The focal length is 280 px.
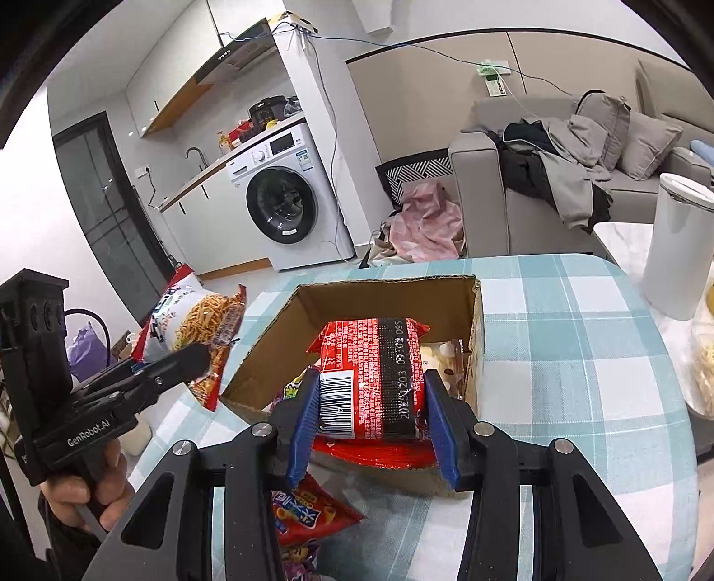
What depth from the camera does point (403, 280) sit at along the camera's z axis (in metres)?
0.226

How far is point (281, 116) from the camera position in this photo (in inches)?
53.75

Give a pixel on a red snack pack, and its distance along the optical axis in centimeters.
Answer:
(377, 372), 11.0 centimeters

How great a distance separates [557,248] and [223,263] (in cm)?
217.2

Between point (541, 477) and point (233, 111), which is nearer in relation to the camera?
point (541, 477)

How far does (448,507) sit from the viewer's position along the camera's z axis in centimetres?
14.5

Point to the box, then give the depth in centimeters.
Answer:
[268,358], 23.6 centimeters

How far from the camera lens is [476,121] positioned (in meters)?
1.283

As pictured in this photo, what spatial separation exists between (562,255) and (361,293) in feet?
0.999

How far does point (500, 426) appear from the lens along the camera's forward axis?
0.182 m

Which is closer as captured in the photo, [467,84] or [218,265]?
[467,84]

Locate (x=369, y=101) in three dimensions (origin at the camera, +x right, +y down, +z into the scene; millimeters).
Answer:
(61, -1238, 1514)

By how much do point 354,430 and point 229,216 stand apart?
1.884m

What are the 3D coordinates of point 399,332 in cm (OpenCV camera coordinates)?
(1.9, 1.9, 12.2)

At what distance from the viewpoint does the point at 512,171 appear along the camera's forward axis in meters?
0.789

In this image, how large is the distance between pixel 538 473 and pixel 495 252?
3.734ft

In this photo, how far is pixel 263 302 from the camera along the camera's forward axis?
51.9 cm

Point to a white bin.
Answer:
(679,240)

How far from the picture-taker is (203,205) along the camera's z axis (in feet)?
5.597

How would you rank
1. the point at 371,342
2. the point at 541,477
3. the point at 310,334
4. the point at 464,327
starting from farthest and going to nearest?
1. the point at 310,334
2. the point at 464,327
3. the point at 371,342
4. the point at 541,477
